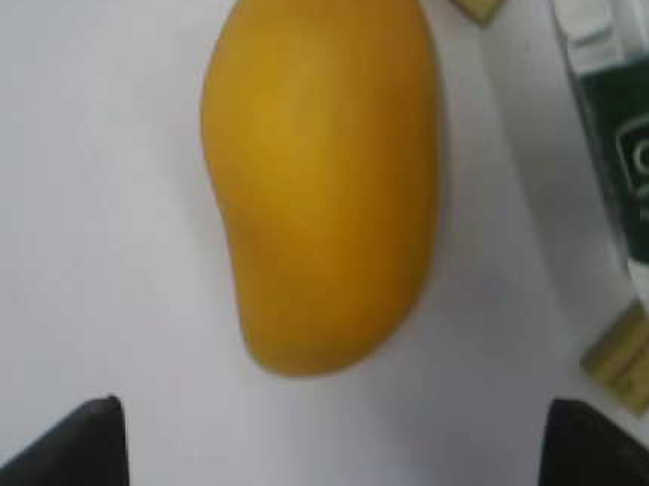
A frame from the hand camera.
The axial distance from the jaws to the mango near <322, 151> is 0.073 m.
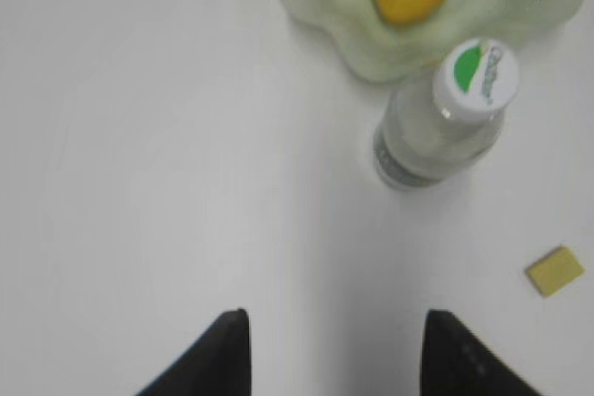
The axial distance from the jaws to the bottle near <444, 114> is 0.136 m.
